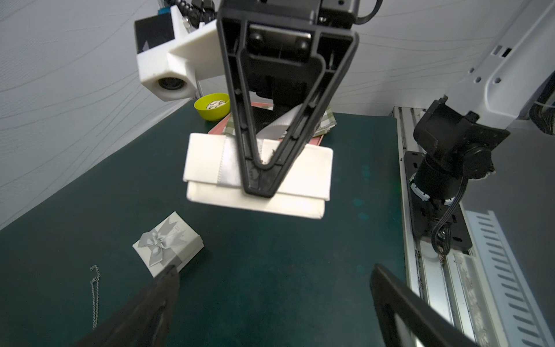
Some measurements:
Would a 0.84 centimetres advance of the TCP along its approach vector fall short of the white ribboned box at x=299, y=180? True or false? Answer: True.
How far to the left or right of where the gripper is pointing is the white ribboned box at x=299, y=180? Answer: 1.2 centimetres right to line up with the white ribboned box at x=299, y=180.
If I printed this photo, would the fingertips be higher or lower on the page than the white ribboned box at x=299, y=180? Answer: In the photo, the fingertips appear lower than the white ribboned box at x=299, y=180.
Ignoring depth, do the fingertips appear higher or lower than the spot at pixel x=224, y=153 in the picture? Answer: In the picture, the fingertips appear lower than the spot at pixel x=224, y=153.
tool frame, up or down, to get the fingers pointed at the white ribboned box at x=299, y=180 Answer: In gripper coordinates, pointing straight at the white ribboned box at x=299, y=180 requires the gripper to move up.
